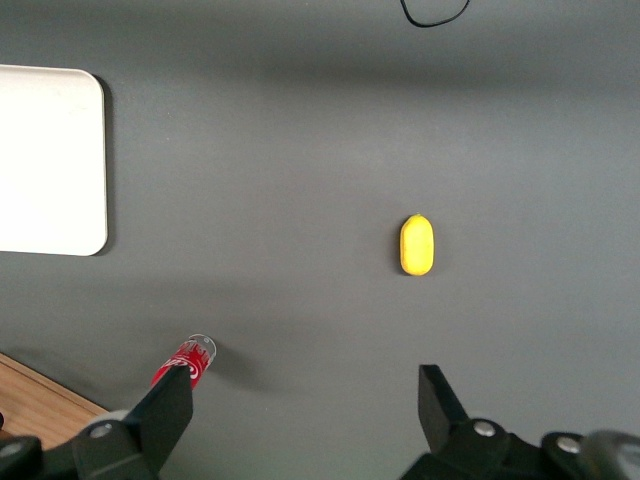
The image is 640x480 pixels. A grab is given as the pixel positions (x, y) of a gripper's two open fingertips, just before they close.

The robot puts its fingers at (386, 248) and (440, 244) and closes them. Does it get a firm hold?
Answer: Yes

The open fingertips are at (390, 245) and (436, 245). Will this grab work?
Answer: Yes

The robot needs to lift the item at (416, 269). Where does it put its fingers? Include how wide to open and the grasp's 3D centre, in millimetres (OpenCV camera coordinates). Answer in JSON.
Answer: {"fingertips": [[391, 257], [435, 230]], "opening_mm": 75, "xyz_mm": [129, 5, 561]}

